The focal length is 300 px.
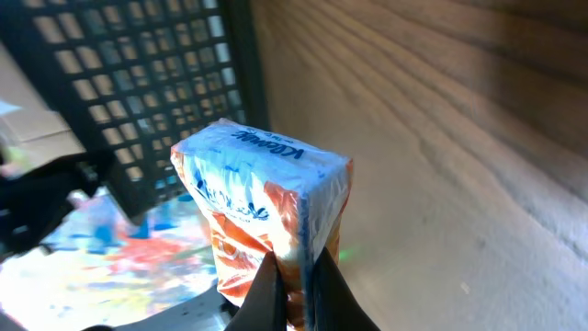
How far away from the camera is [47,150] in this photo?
848 mm

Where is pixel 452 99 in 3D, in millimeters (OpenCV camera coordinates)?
(66, -26, 121)

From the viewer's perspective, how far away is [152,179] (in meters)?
0.483

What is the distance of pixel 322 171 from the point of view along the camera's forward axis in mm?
81

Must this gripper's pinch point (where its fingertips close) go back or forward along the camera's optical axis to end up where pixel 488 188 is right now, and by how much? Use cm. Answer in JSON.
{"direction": "forward", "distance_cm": 2.3}

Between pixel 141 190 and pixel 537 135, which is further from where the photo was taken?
pixel 141 190

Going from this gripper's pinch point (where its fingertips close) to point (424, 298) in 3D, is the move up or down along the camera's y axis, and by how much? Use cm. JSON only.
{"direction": "down", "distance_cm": 5.5}

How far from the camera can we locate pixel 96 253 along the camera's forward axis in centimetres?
118.5

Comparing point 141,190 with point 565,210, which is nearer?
point 565,210

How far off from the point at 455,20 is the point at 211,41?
1.172ft

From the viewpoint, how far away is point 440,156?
13.9 centimetres

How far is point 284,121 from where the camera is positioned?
0.430 meters

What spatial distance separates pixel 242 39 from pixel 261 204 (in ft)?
1.306

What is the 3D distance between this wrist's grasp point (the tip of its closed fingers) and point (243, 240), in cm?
1.9

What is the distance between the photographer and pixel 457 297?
0.531ft

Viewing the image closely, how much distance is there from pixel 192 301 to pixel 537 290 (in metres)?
0.534

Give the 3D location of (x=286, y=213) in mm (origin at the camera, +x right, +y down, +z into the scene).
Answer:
(-1, 12, 75)

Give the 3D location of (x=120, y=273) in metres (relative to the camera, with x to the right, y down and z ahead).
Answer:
(-0.738, 0.473, 1.280)

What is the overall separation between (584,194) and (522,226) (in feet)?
0.089

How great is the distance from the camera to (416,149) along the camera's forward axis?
0.155 metres

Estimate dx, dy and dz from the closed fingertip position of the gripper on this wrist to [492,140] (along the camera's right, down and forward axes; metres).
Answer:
(0.075, -0.044, 0.015)

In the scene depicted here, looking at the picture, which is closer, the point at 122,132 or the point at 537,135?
the point at 537,135

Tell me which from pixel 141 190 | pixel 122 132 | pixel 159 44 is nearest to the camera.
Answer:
pixel 159 44

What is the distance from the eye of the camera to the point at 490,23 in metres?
0.096

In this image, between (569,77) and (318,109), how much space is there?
206 mm

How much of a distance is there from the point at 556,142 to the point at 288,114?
32.0 centimetres

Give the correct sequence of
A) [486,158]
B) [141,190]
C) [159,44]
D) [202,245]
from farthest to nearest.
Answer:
1. [202,245]
2. [141,190]
3. [159,44]
4. [486,158]
